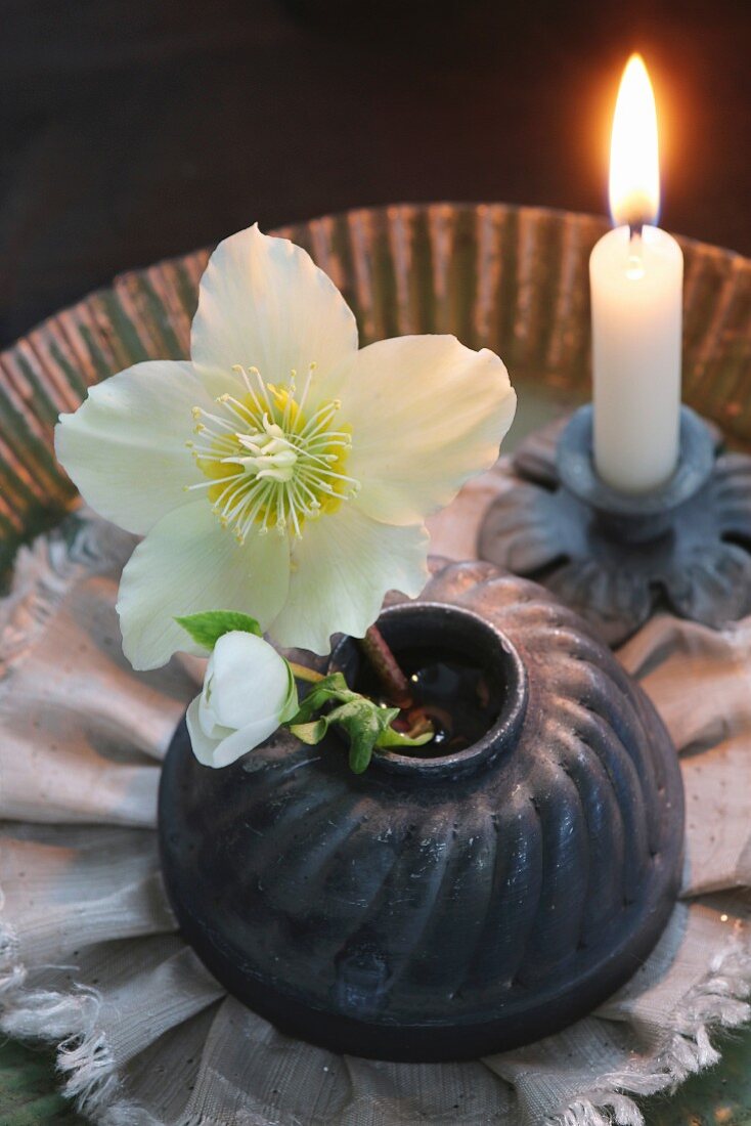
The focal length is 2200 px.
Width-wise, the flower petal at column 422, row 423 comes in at 3 centimetres.
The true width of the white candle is 2 centimetres.
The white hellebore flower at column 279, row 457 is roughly 8 centimetres across.
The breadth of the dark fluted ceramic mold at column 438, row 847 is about 10 centimetres.
